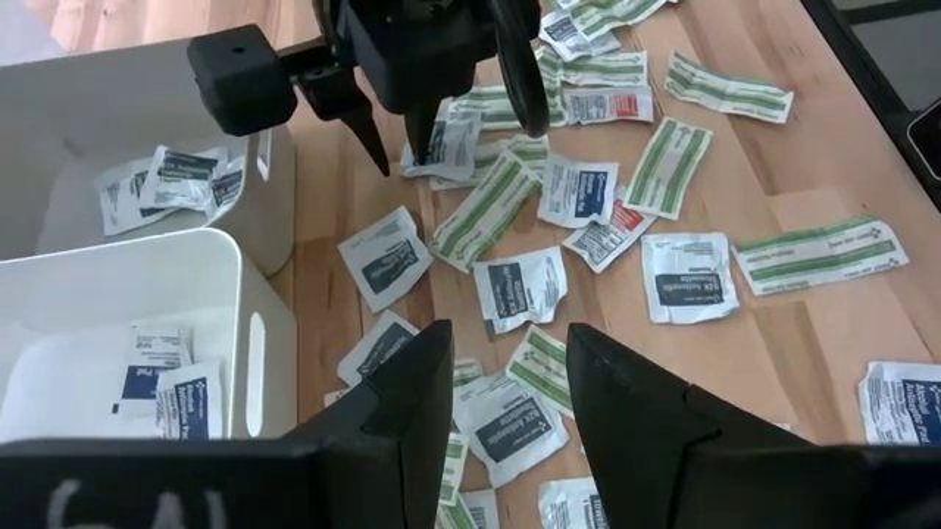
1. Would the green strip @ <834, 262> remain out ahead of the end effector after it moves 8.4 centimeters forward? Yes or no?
Yes.
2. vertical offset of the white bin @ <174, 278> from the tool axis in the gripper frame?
3.8 centimeters down.
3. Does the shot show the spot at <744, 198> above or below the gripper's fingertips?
Above.
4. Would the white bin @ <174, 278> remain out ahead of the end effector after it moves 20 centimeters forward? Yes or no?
No.
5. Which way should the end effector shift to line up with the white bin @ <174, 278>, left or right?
left
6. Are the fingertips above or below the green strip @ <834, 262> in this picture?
Below.
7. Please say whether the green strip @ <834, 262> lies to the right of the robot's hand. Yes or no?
Yes.
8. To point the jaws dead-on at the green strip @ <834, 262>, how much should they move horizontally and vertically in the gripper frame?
20.3 centimeters right, then 3.6 centimeters down.
